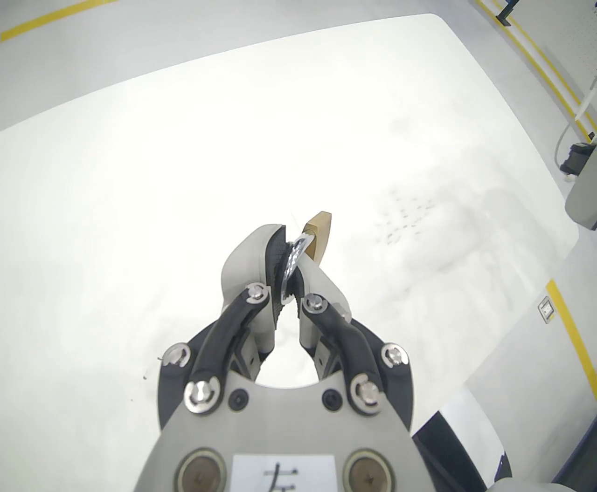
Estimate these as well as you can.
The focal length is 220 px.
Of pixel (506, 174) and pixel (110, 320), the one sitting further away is pixel (506, 174).
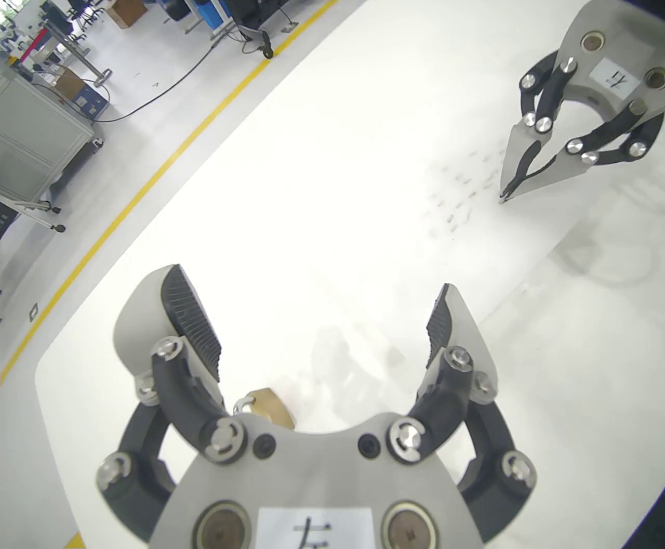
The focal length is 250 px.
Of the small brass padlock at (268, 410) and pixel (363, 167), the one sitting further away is pixel (363, 167).
